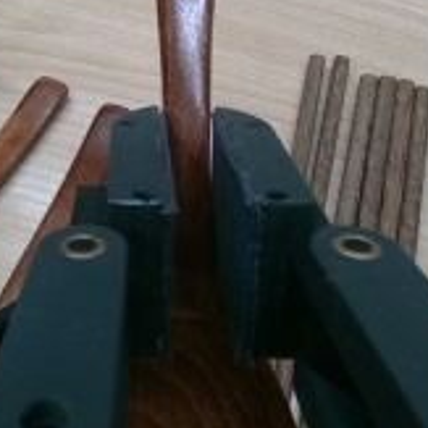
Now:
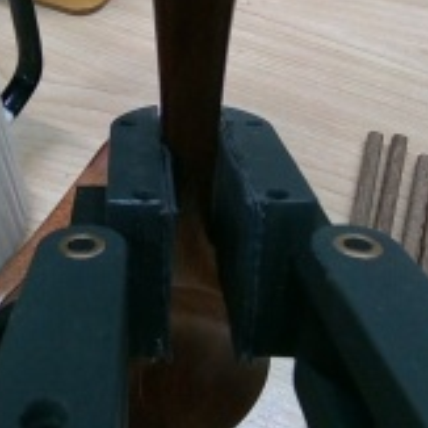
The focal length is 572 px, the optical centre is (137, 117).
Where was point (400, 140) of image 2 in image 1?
[342, 62]
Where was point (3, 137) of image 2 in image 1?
out of view
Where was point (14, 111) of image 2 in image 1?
out of view
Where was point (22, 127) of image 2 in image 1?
out of view
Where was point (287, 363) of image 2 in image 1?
hidden
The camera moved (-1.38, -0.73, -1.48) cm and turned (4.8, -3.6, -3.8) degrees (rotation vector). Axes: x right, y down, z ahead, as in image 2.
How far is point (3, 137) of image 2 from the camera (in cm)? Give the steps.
Same point in image 1: out of view, so can't triangulate
Estimated depth ≈ 19.8 cm
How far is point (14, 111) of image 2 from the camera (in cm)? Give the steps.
Same point in image 1: out of view, so can't triangulate
Estimated depth ≈ 25.0 cm
